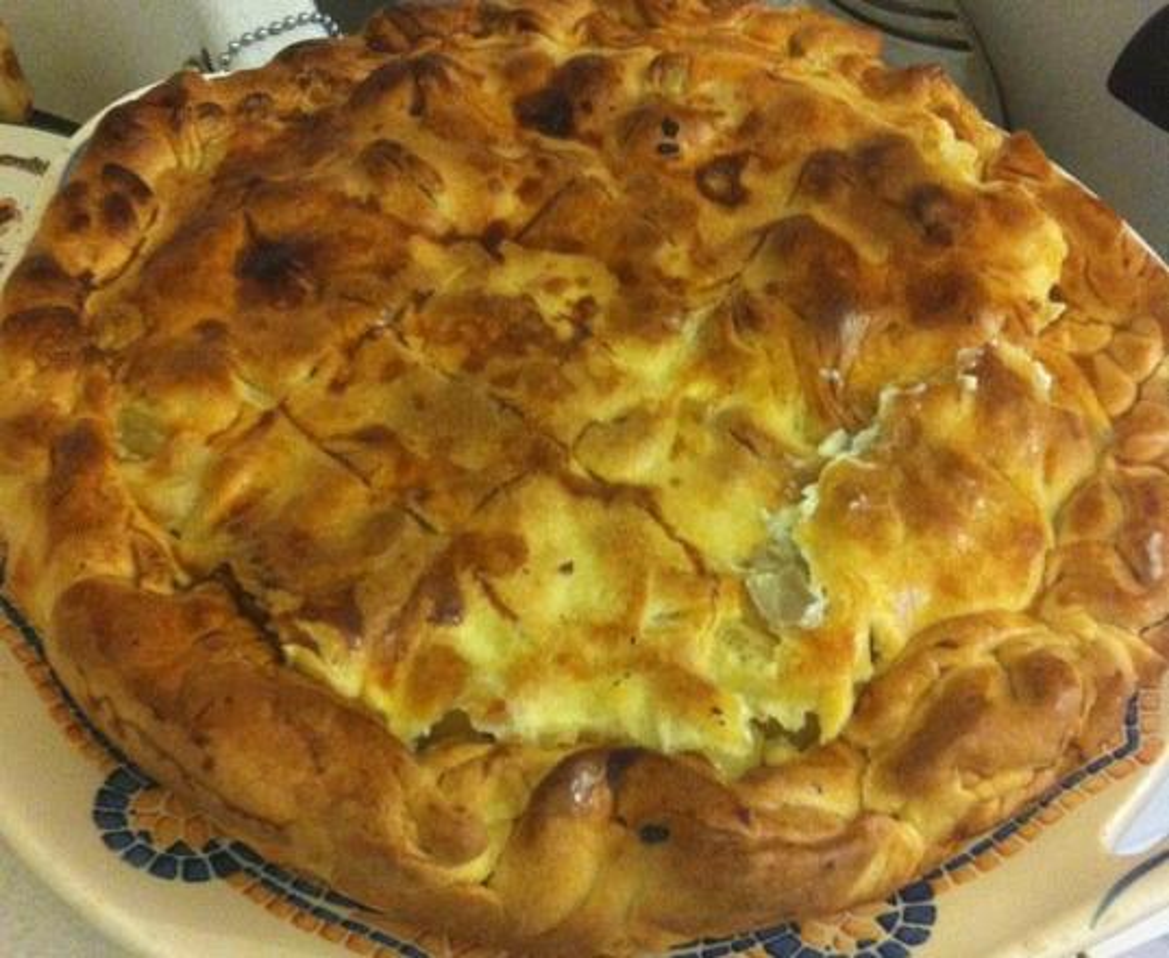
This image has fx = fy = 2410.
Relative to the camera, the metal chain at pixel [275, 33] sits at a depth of 89.2 centimeters.
